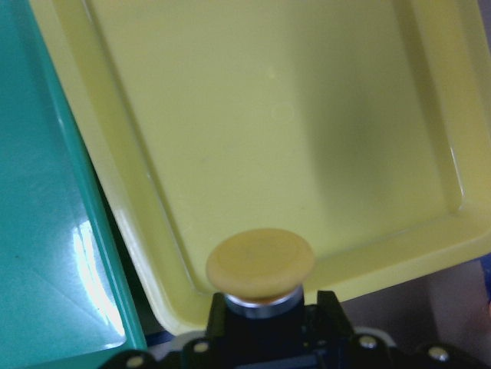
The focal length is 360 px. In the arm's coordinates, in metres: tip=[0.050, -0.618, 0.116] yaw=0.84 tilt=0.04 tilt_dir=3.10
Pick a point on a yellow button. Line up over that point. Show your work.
Yellow button: at (259, 264)
Spot straight below the gripper: (273, 313)
Offset right in the picture ≈ -0.006 m
Offset up in the picture ≈ 0.029 m
Picture right, in the arm's axes = (cos(yaw), sin(yaw)) = (cos(0.84), sin(0.84)) = (0.667, 0.745)
Picture up, in the arm's axes = (-sin(yaw), cos(yaw)) = (-0.745, 0.667)
Move = offset right × picture right + offset up × picture up = -0.006 × (0.667, 0.745) + 0.029 × (-0.745, 0.667) = (-0.026, 0.015) m
Target = tip + move = (0.050, -0.618) + (-0.026, 0.015) = (0.024, -0.603) m
Length of the move = √((-0.026)² + 0.015²) = 0.030 m
Lined up before moving (within 0.02 m)? 0.030 ≥ 0.02, so no
